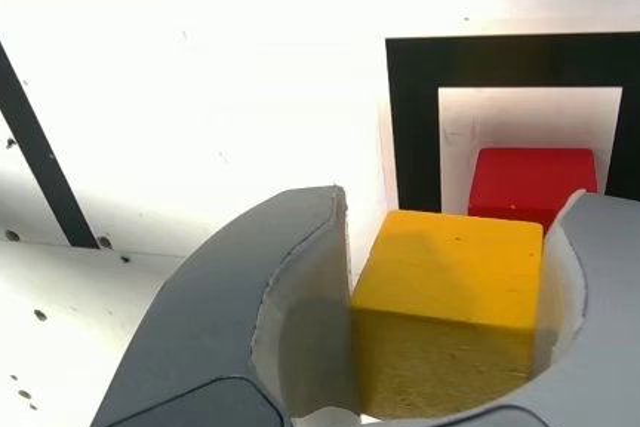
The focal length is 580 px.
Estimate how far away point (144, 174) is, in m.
0.272
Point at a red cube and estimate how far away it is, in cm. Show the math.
Pixel: (529, 181)
Edges: (472, 188), (595, 191)
Apparent size = √((595 - 472)² + (191 - 188)²) = 123 px
Real size ≈ 3.9 cm
Depth = focal length × real size / apparent size = 580 × 3.9 / 123 = 18.4 cm
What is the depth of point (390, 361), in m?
0.122
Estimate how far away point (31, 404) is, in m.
0.457
